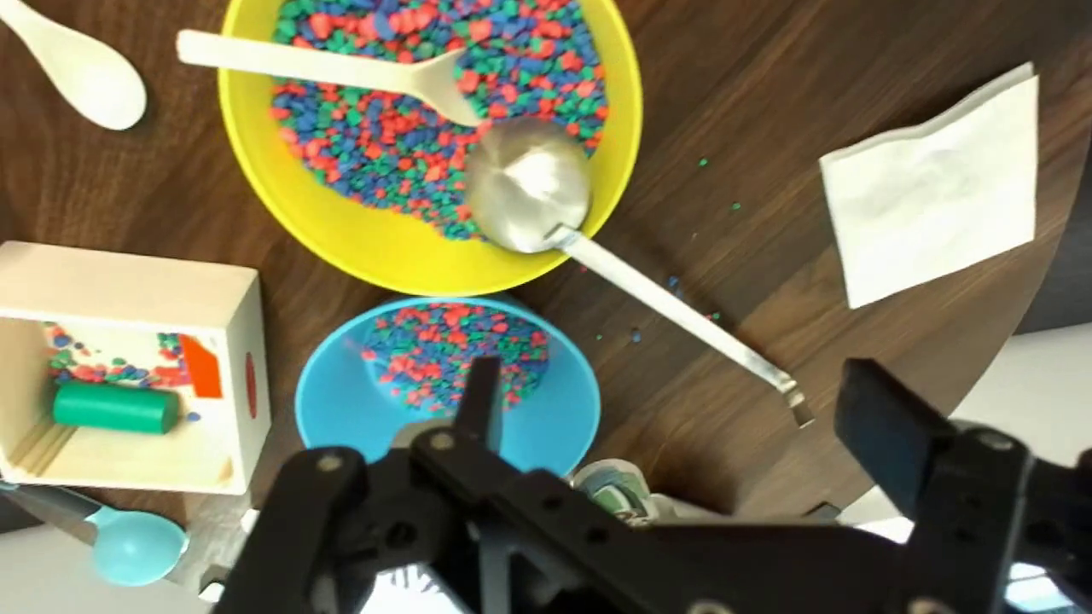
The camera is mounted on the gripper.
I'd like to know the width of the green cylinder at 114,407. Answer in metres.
about 0.03 metres

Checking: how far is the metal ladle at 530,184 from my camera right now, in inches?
about 11 inches

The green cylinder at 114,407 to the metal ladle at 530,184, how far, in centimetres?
about 31 centimetres

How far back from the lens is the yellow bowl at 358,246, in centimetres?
about 31 centimetres

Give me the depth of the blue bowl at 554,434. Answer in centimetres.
about 41 centimetres

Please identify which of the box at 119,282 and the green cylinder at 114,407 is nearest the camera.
the box

